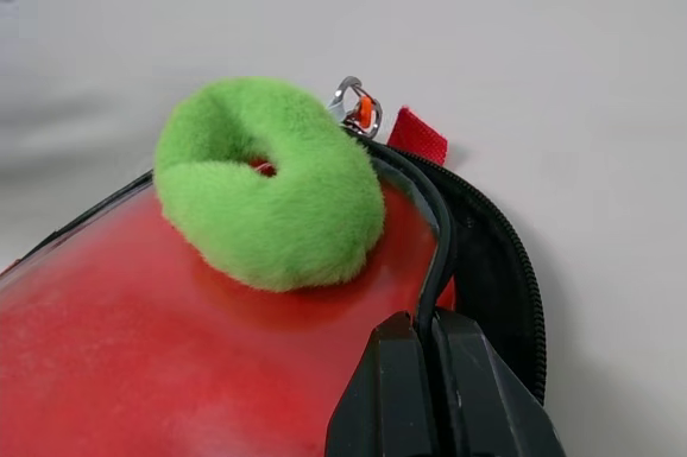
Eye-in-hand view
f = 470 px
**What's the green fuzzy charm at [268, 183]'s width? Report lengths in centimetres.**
approximately 4.7 cm

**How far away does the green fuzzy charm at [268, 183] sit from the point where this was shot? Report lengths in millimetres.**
approximately 115 mm

